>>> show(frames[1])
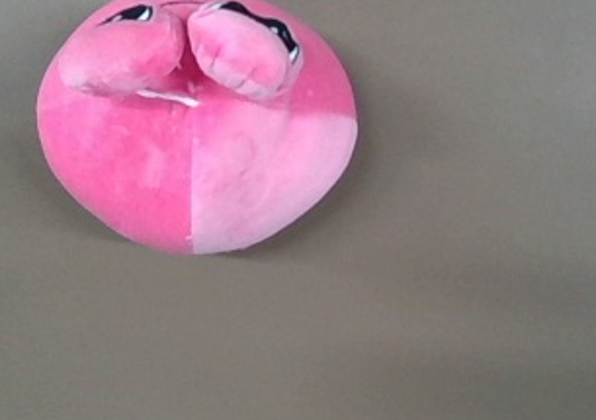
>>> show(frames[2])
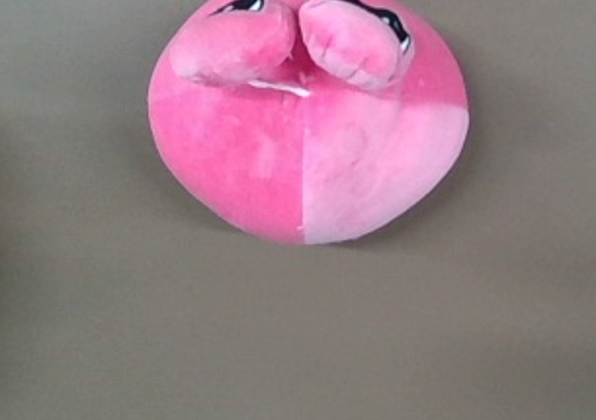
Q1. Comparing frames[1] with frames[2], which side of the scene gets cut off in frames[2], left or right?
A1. right

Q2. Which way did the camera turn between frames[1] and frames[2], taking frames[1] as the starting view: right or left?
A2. left

